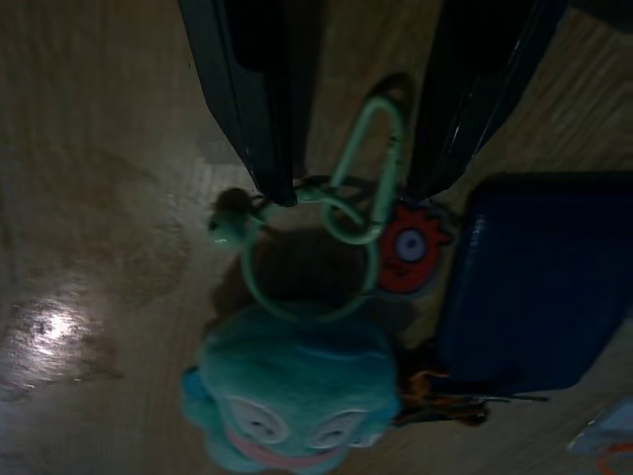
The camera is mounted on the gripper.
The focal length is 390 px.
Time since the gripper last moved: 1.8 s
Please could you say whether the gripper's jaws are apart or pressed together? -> Apart
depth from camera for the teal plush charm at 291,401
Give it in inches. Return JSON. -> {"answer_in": 4.5}
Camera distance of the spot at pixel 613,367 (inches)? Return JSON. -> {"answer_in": 7.1}
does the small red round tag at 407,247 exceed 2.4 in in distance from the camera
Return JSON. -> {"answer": true}
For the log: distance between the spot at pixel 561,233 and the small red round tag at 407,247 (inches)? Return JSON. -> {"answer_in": 1.9}
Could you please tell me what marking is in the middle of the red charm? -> A single round eye
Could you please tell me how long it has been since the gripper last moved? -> 1.8 s
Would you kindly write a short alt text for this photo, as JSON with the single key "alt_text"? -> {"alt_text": "Dark gripper jaws above a teal plush keychain with green rings and a red charm, beside a dark blue object on a brownish surface"}
